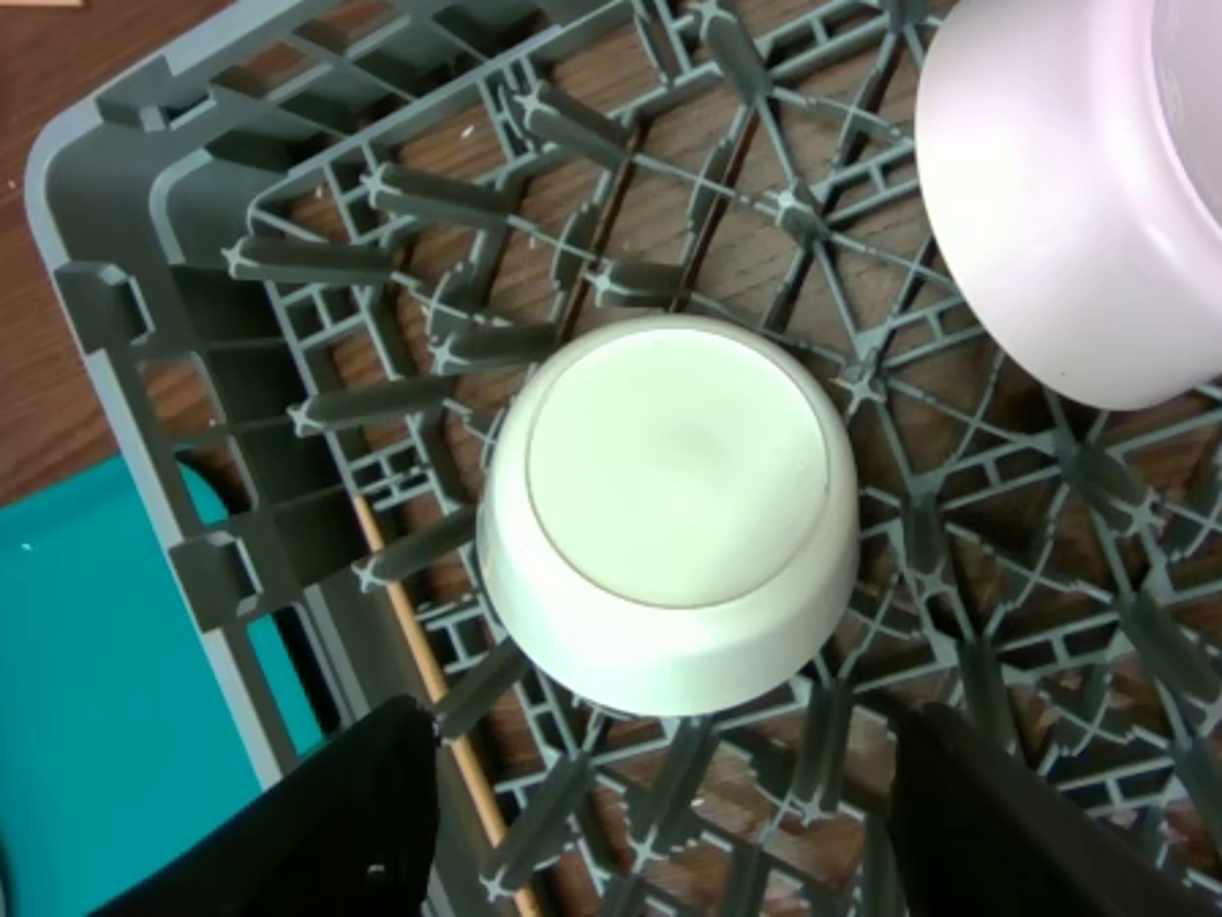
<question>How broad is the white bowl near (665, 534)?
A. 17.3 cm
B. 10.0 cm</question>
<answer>B. 10.0 cm</answer>
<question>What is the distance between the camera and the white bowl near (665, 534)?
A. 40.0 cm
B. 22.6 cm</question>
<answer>B. 22.6 cm</answer>
